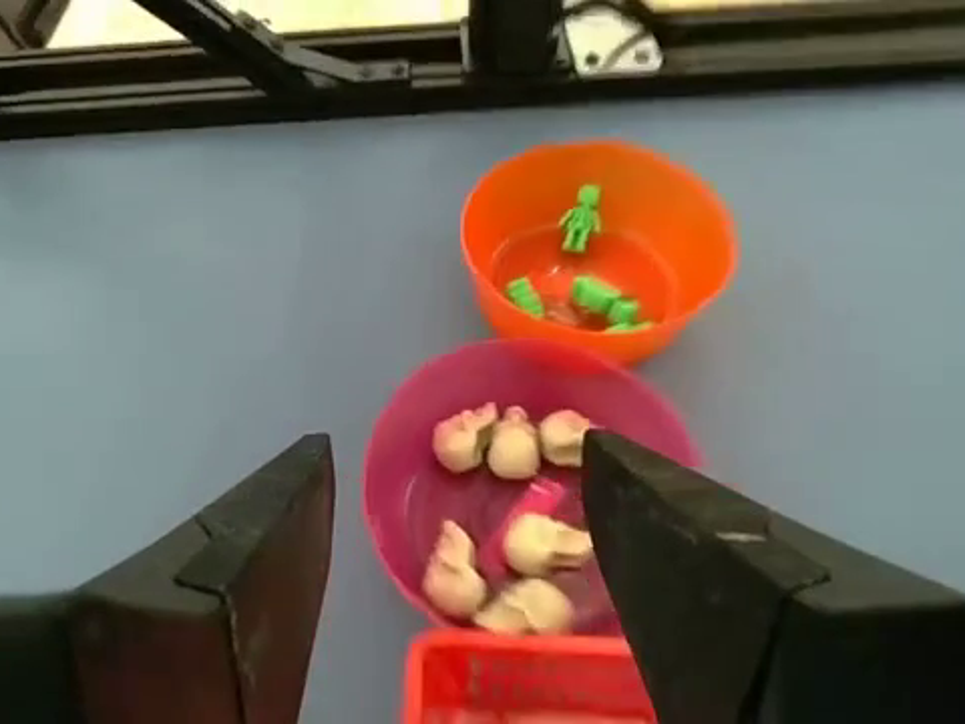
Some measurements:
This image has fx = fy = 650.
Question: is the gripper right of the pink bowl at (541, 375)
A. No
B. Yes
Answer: A

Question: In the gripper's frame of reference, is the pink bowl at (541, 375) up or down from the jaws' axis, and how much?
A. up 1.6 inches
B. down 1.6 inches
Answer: B

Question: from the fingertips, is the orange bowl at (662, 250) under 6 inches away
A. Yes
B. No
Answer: B

